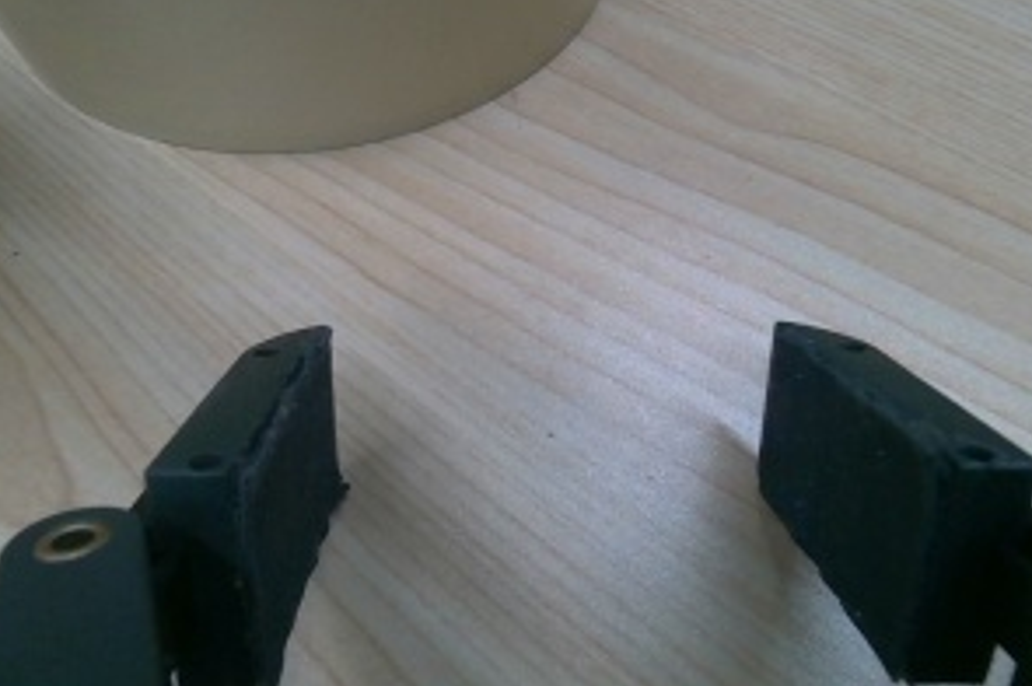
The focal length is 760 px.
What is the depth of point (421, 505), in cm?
10.4
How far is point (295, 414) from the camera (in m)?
0.07
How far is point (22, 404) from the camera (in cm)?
11.2
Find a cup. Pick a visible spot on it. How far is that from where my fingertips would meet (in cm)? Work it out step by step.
Where the fingertips would meet: pixel (544, 369), depth ≈ 11.2 cm
Cup: pixel (236, 26), depth ≈ 11.4 cm
Ahead = object depth − fingertip depth = 11.4 − 11.2 = 0.2 cm
Right of the fingertips ≈ -4.6 cm
Down from the fingertips ≈ -5.2 cm
Straight-line distance = √(ahead² + right² + down²) = √(0.2² + (-4.6)² + (-5.2)²) = 6.9 cm
